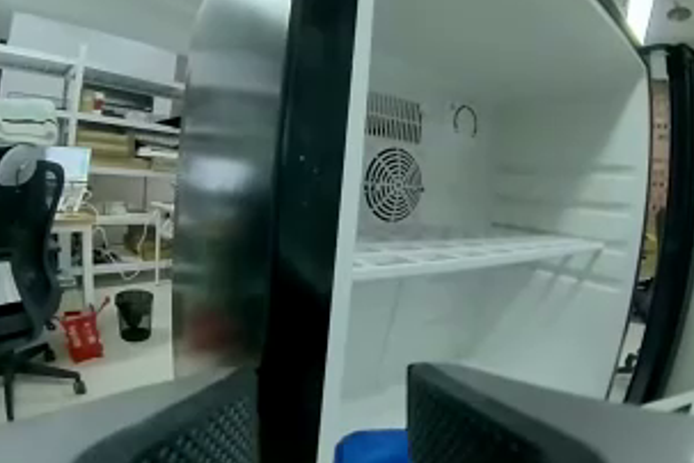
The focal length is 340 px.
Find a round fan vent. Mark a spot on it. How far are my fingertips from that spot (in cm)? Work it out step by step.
Where the fingertips would meet: pixel (353, 351), depth ≈ 11.0 cm
Round fan vent: pixel (395, 177), depth ≈ 37.1 cm
Ahead = object depth - fingertip depth = 37.1 - 11.0 = 26.1 cm
Right of the fingertips ≈ 6.3 cm
Down from the fingertips ≈ -6.9 cm
Total distance = sqrt(ahead^2 + right^2 + down^2) = sqrt(26.1^2 + 6.3^2 + (-6.9)^2) = 27.7 cm
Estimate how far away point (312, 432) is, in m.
0.099
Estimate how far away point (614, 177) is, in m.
0.316
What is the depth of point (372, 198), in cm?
36.1
